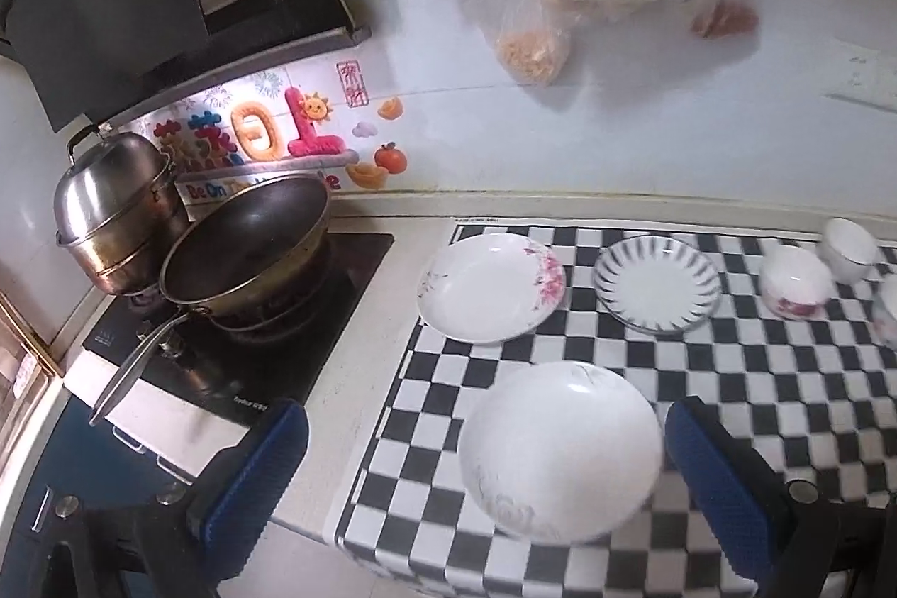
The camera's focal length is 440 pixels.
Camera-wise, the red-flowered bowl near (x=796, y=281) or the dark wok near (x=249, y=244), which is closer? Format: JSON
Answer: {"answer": "red-flowered bowl"}
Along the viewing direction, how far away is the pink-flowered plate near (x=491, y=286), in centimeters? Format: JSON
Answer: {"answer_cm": 66.9}
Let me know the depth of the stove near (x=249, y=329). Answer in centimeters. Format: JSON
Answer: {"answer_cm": 59.0}
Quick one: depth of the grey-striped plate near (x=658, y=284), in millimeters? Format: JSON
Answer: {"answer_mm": 614}
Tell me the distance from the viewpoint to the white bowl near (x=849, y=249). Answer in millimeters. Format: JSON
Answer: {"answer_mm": 556}
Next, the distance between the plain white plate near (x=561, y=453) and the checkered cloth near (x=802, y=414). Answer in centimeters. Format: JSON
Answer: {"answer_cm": 31.8}
